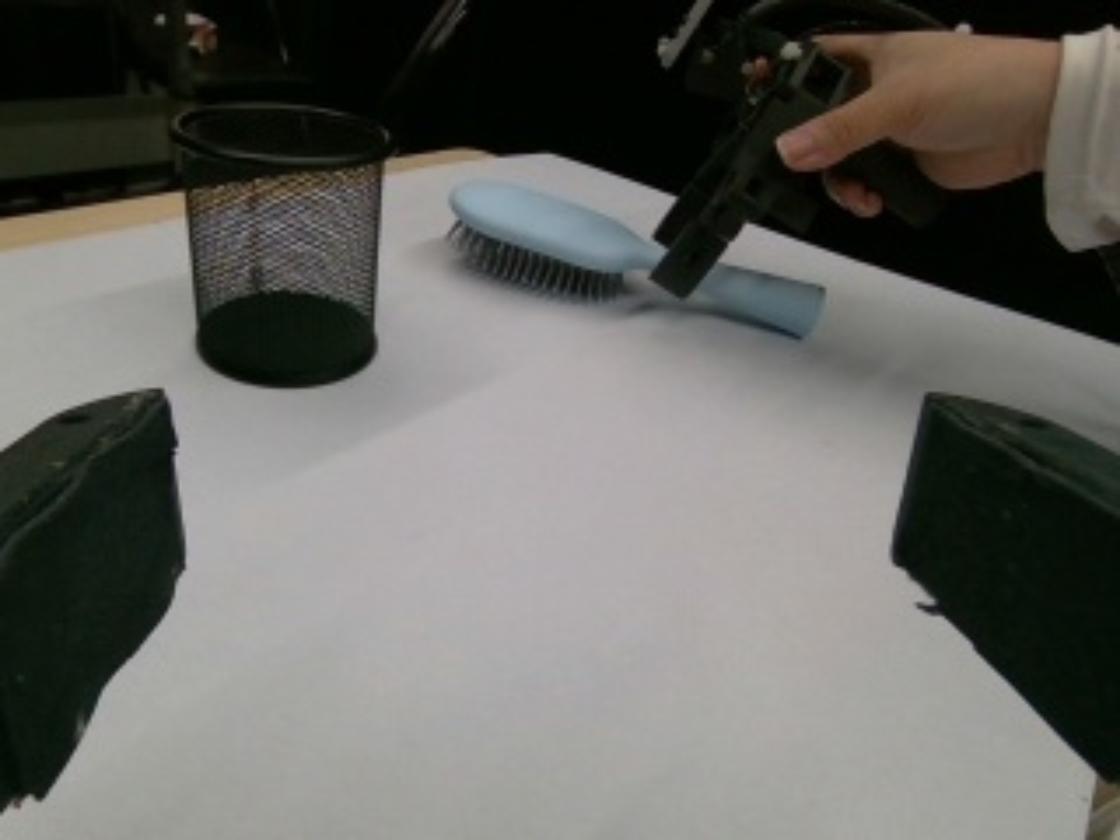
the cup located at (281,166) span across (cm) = 7.4
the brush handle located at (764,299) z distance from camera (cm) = 44.0
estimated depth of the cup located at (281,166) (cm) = 27.5
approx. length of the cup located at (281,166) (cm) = 12.8
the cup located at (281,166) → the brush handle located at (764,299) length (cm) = 28.8
